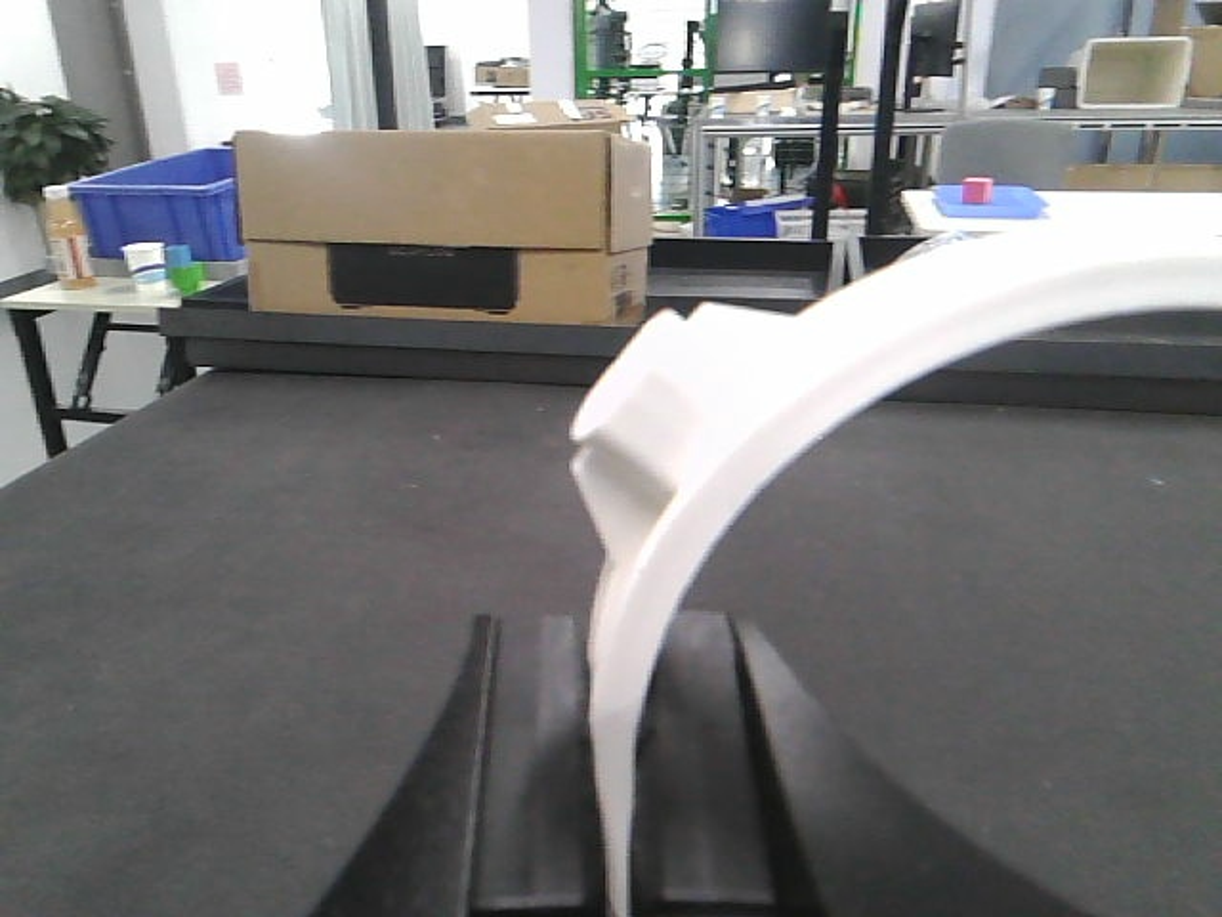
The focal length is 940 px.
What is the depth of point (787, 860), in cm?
7.4
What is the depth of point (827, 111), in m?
1.847
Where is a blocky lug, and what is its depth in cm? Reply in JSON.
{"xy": [640, 409], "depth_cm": 9.3}
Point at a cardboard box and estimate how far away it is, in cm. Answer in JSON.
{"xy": [442, 218], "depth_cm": 108.2}
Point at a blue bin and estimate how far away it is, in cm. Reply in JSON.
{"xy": [155, 201], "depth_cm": 172.3}
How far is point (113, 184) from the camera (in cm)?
180.4
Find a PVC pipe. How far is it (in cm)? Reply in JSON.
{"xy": [860, 365], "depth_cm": 8.4}
